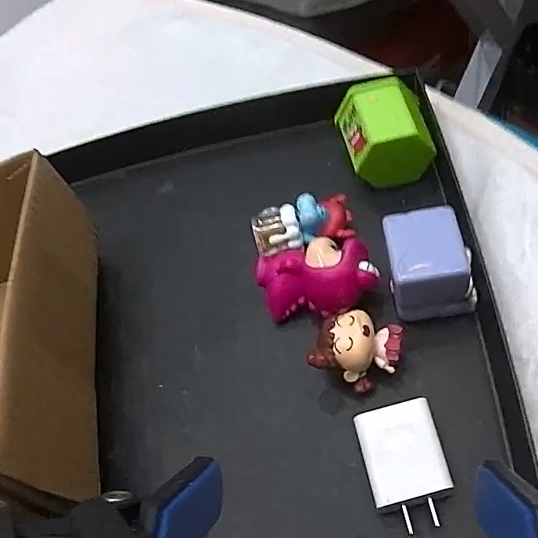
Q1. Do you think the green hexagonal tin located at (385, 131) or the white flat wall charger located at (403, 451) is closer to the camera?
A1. the white flat wall charger

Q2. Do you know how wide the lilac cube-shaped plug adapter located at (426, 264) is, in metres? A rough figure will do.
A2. about 0.04m

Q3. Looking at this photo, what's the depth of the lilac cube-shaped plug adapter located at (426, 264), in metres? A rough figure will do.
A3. about 0.27m

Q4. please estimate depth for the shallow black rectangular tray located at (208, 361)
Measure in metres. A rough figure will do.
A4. about 0.31m

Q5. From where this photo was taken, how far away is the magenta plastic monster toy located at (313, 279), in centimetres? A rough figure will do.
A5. about 29cm

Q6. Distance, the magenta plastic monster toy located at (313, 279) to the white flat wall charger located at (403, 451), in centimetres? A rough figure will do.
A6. about 10cm

